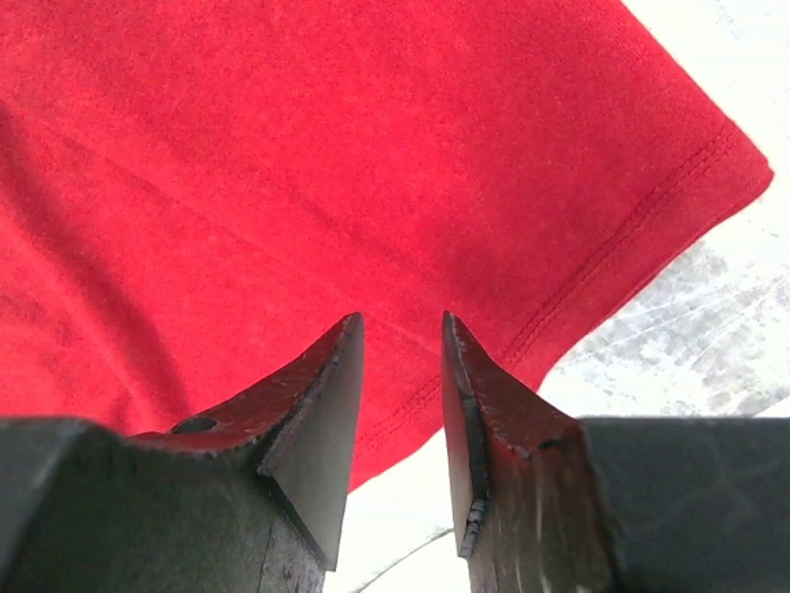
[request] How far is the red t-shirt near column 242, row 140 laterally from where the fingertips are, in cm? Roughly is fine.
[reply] Left: 5 cm
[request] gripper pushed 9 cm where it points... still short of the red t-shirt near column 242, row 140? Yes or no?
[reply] No
